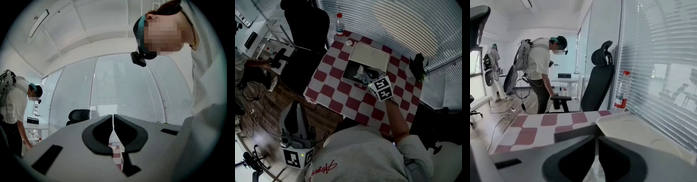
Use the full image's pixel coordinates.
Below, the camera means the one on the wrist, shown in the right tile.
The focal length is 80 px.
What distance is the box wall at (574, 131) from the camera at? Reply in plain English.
Roughly 21.4 cm.
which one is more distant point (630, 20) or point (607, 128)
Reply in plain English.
Point (630, 20) is deeper.
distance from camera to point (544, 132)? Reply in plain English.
About 27.9 cm from the camera.
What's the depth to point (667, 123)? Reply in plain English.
24.1 cm, roughly.
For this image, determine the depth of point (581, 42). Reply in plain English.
It's about 223.2 cm away.
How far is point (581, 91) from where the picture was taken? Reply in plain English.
Somewhere near 116.6 cm.
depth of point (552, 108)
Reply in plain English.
About 113.4 cm from the camera.
